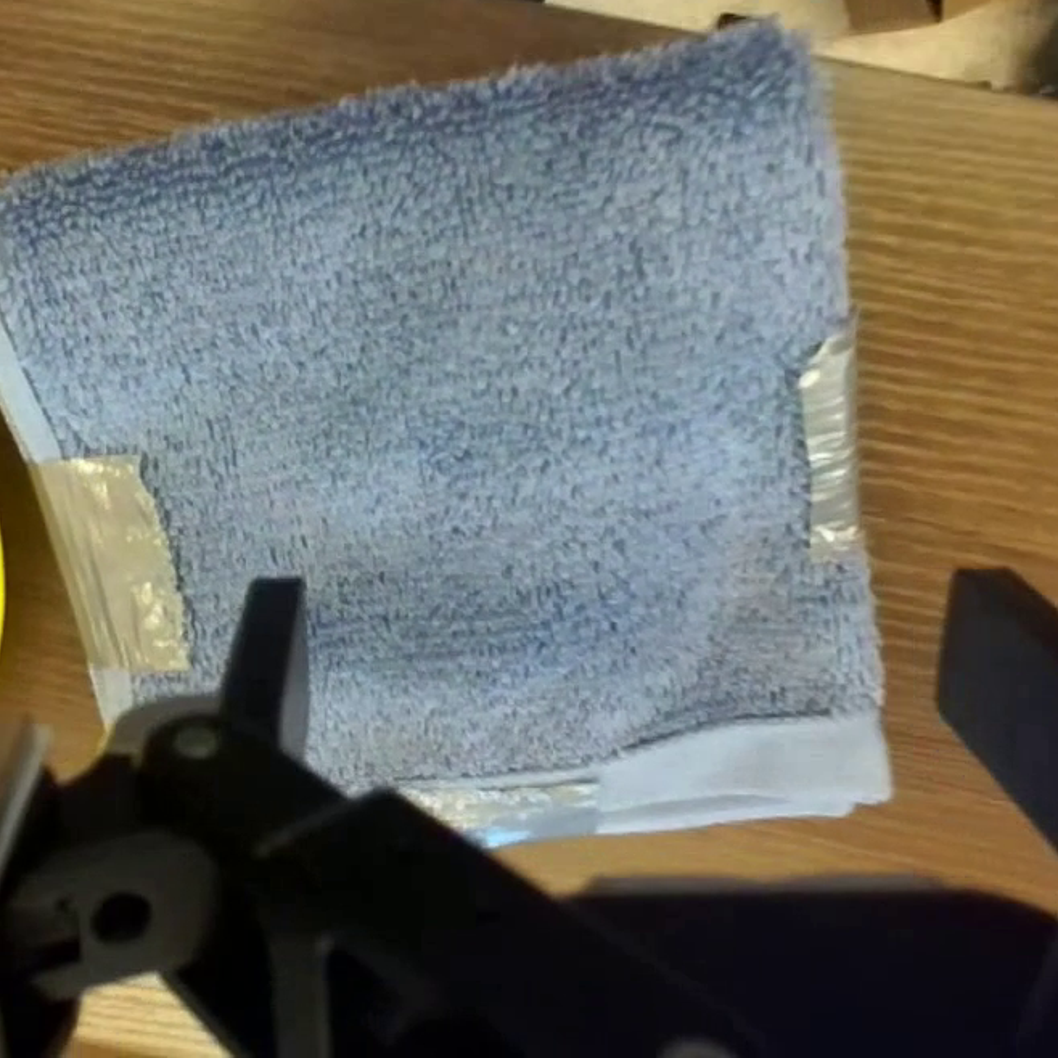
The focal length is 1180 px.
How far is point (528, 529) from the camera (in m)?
0.253
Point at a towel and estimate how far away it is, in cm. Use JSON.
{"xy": [434, 315], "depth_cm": 23.5}
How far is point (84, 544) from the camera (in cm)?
26.3
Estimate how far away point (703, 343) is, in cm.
23.2
